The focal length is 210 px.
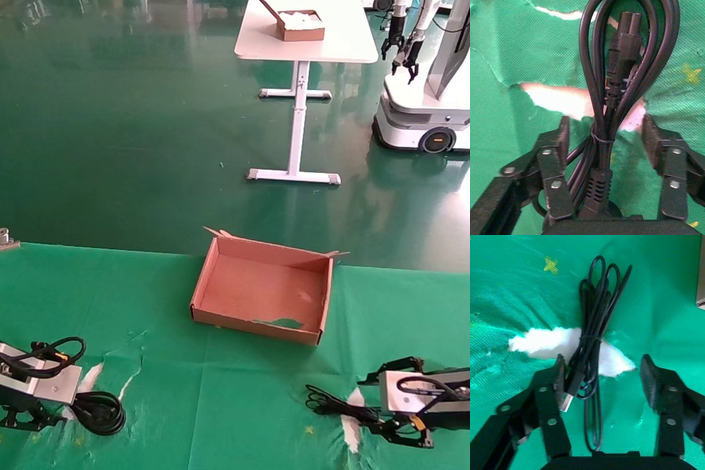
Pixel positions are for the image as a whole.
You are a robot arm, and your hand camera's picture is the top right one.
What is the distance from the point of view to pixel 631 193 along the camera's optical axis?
19.4 centimetres

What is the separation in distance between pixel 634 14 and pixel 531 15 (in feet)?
0.27

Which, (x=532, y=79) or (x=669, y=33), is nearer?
(x=669, y=33)

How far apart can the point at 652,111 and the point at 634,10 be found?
73mm

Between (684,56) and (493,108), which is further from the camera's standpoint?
(493,108)

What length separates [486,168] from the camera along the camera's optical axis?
0.23m

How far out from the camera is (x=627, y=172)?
18.7 cm

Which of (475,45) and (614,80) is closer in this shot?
(614,80)

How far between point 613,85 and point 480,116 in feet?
0.47

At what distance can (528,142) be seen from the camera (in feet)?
0.68

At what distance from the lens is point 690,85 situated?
0.496ft

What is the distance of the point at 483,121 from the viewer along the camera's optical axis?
0.21 metres

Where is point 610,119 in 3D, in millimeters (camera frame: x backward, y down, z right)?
(-151, 1, 16)

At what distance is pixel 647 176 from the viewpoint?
185mm

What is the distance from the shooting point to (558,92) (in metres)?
0.18

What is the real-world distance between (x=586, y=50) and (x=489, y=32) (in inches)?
3.75

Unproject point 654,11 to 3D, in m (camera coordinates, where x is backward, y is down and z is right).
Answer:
(-0.127, -0.064, 0.040)
